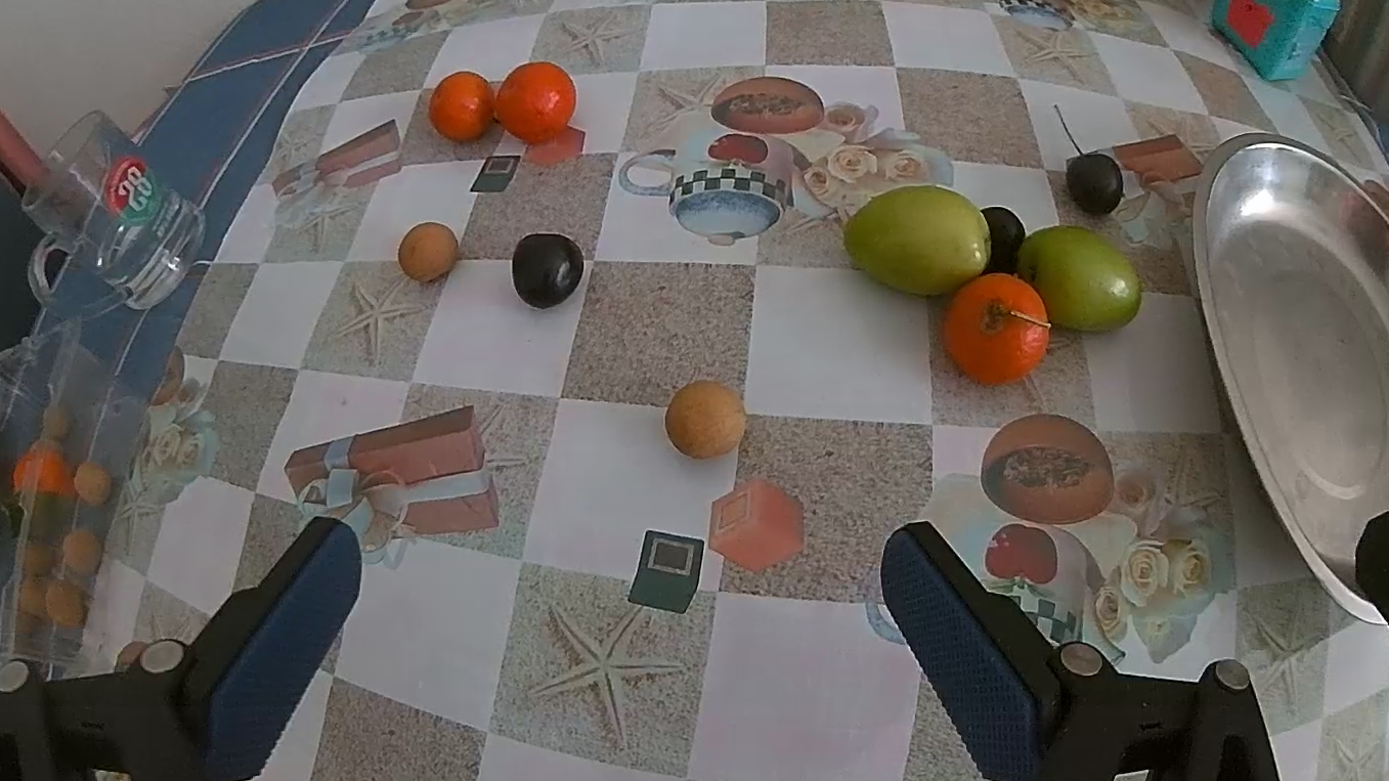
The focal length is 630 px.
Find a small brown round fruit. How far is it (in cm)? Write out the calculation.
Pixel: (704, 423)
Endpoints: (664, 419), (745, 419)
Size in the image = 745 - 664 = 81 px
Physical size: about 2.5 cm
Depth = focal length * physical size / size in the image = 630 * 2.5 / 81 = 19.4 cm
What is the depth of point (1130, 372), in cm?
17.8
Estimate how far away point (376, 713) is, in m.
0.183
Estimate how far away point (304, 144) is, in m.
0.355
